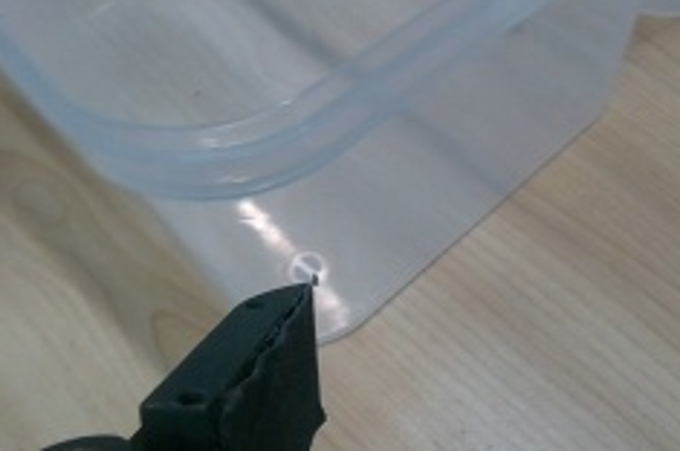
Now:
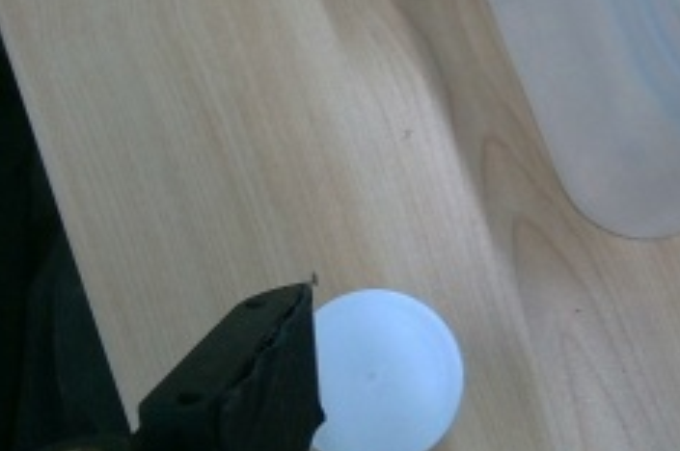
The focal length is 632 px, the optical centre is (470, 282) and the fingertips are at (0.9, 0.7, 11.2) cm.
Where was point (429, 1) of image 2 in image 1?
[67, 224]
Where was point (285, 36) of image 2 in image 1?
out of view
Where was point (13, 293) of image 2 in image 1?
out of view
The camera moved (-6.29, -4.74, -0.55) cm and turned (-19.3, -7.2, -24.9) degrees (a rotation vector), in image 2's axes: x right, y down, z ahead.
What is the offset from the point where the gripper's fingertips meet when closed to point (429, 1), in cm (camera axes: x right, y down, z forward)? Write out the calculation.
In image 1: (67, 224)
Lens distortion: small
Corrected for the turn = (67, 224) rotated by (19.3, 7.2, 24.9) degrees = (235, -155)
Shift in x = 235 - 429 = -194 px
Pixels from centre = 235 - 470 = -235 px
Depth = (focal length * move right - pixels from centre * move ahead) / shift = (632 * (-6.29) - (-235) * (-0.55)) / (-194) = (-3975.28 - 129.25) / (-194) = -4104.53 / (-194) = 21.2 cm
Right of the camera = (x - centre x) * depth / focal length = (429 - 470) * 21.2 / 632 = -1.4 cm
Down from the camera = (y - centre y) * depth / focal length = (1 - 282) * 21.2 / 632 = -9.4 cm
Offset = (right, down, depth) - fingertips = (-1.4, -9.4, 21.2) - (0.9, 0.7, 11.2) = (-2.3, -10.1, 10.0) cm
If I closed now, would that point be between the fingertips? no
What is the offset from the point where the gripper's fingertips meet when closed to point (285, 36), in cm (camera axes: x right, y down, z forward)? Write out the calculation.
In image 1: out of view, so can't triangulate
Estimated depth ≈ 20.5 cm
Right of the camera ≈ -6.1 cm
Down from the camera ≈ -8.1 cm
Offset = (right, down, depth) - fingertips = (-6.1, -8.1, 20.5) - (0.9, 0.7, 11.2) = (-7.0, -8.8, 9.3) cm
If I closed now, would that point be between the fingertips? no
